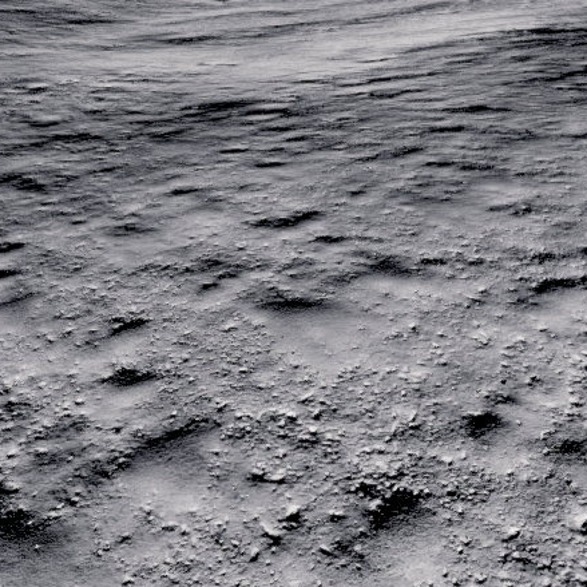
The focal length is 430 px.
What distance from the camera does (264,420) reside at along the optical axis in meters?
4.44

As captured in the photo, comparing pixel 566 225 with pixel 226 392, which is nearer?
pixel 226 392

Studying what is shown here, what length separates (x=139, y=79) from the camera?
20906 millimetres

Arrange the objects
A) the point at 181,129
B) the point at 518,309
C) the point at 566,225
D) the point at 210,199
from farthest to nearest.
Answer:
1. the point at 181,129
2. the point at 210,199
3. the point at 566,225
4. the point at 518,309

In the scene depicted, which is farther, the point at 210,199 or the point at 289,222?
the point at 210,199

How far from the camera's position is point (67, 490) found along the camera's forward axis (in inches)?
151

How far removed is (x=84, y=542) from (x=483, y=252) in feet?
21.4

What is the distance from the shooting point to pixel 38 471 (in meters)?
4.00

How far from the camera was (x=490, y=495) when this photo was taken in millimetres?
3714

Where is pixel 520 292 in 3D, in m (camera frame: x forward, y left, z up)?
(6.08, -3.06, -0.01)

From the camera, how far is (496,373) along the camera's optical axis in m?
4.86

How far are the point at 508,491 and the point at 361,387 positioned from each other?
165 centimetres

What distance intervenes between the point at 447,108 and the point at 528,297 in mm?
9621

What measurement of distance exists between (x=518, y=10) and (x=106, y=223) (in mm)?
36199

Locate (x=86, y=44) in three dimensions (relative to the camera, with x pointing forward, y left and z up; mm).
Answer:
(31008, 15034, 17838)

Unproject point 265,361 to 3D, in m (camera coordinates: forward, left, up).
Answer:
(5.15, 0.35, -0.84)

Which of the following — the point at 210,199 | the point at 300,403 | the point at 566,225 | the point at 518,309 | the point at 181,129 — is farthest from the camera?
the point at 181,129

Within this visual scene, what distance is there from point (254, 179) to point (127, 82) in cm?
1448

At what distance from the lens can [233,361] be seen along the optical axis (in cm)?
518

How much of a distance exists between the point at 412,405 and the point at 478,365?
1.01 meters

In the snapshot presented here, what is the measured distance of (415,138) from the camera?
1163 cm

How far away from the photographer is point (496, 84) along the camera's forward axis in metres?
15.7

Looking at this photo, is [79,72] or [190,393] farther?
[79,72]
